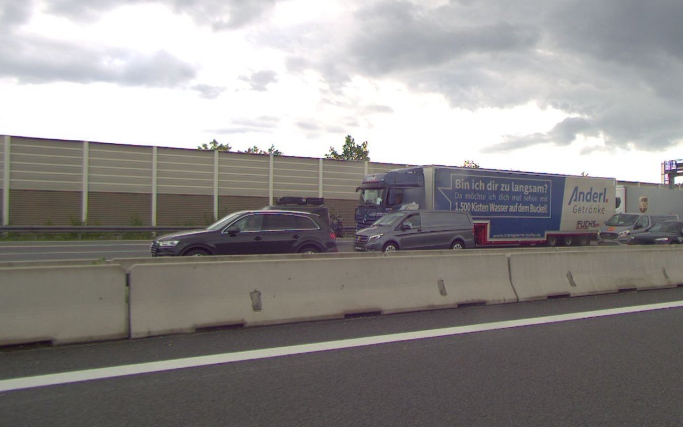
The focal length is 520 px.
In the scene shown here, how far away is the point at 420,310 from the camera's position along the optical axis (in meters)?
7.74

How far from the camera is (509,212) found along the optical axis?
26.9 metres

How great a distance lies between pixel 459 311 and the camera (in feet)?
25.5

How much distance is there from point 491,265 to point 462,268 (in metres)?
0.63

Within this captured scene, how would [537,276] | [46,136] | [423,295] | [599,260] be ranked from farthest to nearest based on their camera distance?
[46,136] > [599,260] > [537,276] > [423,295]

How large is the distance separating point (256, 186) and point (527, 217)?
1970 centimetres

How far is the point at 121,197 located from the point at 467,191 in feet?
72.9

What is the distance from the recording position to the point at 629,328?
21.6 ft

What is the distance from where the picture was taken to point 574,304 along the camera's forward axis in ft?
26.9

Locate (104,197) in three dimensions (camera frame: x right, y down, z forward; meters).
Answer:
(-14.91, -0.99, 33.92)

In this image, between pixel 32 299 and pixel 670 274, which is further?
pixel 670 274

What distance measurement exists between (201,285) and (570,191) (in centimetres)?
2696

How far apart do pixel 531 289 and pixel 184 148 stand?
31.2 m

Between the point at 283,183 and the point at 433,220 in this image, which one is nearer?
the point at 433,220

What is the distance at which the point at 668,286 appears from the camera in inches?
399

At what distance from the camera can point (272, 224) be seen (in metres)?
14.5

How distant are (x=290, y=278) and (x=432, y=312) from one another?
2.17 meters

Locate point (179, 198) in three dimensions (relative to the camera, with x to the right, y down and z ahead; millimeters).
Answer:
(-10920, -996, 35959)

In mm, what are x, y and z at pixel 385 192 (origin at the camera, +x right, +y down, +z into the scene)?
(2196, -1006, 25708)

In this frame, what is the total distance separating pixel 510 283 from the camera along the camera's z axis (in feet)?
28.9

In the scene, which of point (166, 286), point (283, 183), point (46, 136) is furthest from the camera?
point (283, 183)

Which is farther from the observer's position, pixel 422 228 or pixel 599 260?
pixel 422 228

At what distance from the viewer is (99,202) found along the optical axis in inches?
1332
